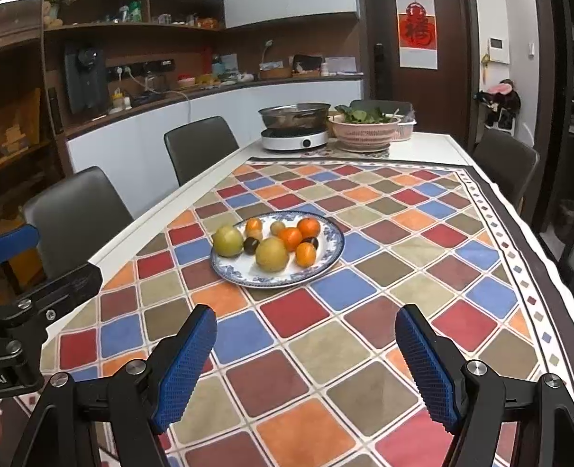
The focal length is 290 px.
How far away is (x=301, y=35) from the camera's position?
1.968 m

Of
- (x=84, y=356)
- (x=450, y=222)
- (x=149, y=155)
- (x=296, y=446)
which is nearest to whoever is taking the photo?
(x=296, y=446)

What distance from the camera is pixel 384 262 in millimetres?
424

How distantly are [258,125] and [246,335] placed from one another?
2109mm

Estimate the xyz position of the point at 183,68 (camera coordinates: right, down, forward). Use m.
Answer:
(-0.823, -1.270, 1.909)

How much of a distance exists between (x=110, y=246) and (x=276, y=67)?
2.135 metres

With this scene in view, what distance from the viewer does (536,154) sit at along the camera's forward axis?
1.760 ft

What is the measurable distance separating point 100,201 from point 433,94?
2473mm

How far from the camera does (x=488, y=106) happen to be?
160.0 centimetres

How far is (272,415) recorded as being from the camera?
0.240 metres

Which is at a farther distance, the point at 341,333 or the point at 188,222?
the point at 188,222

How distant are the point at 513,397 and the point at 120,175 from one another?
4.422 feet

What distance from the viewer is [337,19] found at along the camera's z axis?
1.765 meters

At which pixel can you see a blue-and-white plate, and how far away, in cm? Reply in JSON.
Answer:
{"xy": [330, 259], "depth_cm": 42.4}

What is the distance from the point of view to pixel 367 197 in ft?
2.044

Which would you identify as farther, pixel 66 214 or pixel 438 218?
pixel 66 214

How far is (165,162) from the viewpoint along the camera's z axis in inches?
54.04

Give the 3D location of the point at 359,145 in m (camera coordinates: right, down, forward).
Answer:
(0.235, -0.284, 0.900)
